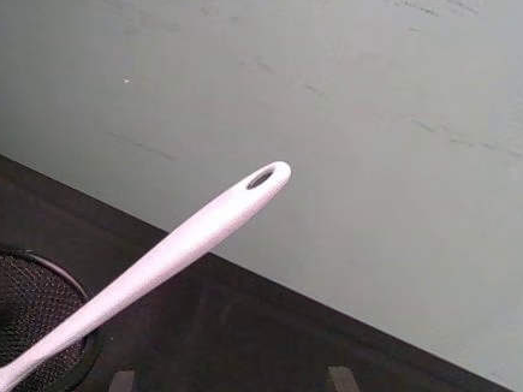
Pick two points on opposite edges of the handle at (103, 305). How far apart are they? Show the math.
Actual size ≈ 12.7 cm
Edges: (4, 380), (289, 166)
Size in the image = √((289 − 4)² + (380 − 166)²) = 356 px
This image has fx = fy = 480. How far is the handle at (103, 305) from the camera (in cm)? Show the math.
Depth = focal length × actual size / size in the image = 480 × 12.7 / 356 = 17.1 cm
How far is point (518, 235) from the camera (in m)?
0.64
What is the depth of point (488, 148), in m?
0.62
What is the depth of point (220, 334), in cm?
35.2
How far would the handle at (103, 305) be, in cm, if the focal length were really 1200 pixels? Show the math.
Depth = focal length × actual size / size in the image = 1200 × 12.7 / 356 = 42.8 cm
